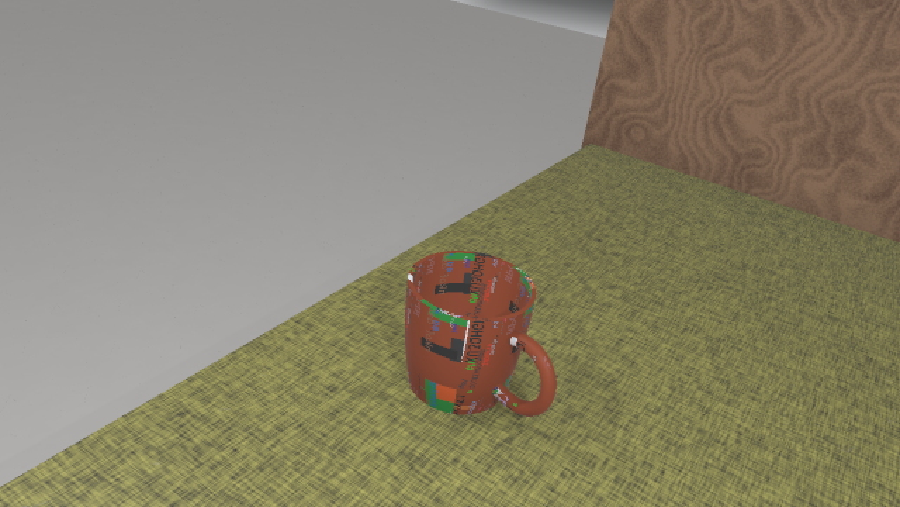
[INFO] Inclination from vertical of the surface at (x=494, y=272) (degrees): 1 deg
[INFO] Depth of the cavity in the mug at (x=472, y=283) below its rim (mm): 82 mm
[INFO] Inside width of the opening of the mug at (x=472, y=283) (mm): 80 mm
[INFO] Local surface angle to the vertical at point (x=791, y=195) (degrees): 0 deg
